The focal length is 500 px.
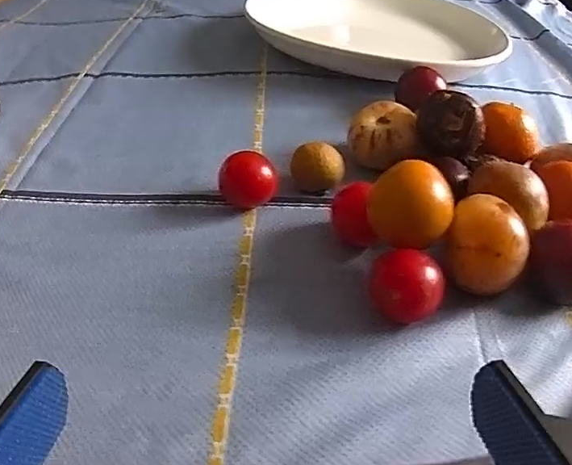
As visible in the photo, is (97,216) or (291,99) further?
(291,99)

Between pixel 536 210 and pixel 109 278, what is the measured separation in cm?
20.8

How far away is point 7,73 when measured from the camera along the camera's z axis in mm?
401

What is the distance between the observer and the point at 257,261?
233 mm

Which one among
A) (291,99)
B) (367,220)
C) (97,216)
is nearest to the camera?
(367,220)

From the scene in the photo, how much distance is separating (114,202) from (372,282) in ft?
0.496

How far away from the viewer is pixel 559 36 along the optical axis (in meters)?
0.567

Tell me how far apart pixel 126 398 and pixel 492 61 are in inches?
14.28

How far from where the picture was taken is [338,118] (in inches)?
13.52

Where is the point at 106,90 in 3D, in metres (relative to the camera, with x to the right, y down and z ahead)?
(-0.144, -0.114, 0.371)

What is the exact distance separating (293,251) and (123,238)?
0.282ft

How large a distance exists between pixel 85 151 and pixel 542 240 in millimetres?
274

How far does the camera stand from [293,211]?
0.263 metres

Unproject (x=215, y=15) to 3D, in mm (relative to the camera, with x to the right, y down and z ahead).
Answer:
(-79, -244, 518)

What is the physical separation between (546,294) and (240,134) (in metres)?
0.211

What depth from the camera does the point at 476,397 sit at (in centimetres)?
11.0

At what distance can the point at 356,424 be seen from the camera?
160 mm

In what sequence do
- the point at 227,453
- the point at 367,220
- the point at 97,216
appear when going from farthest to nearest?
1. the point at 97,216
2. the point at 367,220
3. the point at 227,453

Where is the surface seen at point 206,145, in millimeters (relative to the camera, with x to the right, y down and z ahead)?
(-51, -55, 311)

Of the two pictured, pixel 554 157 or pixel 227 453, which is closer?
pixel 227 453

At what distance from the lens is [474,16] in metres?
0.476

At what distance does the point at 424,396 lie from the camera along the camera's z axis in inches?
6.69
